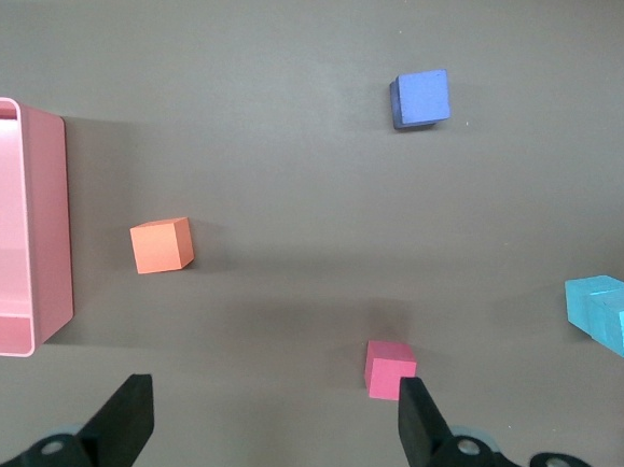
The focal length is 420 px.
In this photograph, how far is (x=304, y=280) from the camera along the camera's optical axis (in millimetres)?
609

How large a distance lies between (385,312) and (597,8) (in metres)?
0.491

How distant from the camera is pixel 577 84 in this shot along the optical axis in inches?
21.90

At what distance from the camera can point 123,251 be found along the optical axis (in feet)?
1.989

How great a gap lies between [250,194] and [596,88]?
1.599ft

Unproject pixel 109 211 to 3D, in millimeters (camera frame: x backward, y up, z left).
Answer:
(-597, 32, 294)

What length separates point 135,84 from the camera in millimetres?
566

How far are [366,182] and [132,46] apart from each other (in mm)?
371

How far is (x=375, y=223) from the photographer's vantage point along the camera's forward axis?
0.593 metres

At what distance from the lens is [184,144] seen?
57.8cm

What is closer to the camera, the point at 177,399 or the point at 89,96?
the point at 89,96

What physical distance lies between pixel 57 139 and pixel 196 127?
0.621ft

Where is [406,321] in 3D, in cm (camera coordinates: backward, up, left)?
(-61.7, -12.9, -13.9)

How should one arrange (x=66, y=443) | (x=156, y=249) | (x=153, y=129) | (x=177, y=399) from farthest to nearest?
(x=177, y=399) → (x=153, y=129) → (x=156, y=249) → (x=66, y=443)

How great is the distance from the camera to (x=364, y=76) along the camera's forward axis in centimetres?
55.9

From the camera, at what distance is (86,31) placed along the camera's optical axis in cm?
55.5

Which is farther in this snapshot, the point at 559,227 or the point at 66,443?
the point at 559,227

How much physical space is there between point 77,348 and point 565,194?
0.752m

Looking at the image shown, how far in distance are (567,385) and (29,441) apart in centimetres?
84.4

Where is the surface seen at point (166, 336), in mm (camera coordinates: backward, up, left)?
(-627, -156, 220)

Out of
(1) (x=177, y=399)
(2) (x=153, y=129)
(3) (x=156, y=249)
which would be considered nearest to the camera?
(3) (x=156, y=249)

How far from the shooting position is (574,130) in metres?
0.567
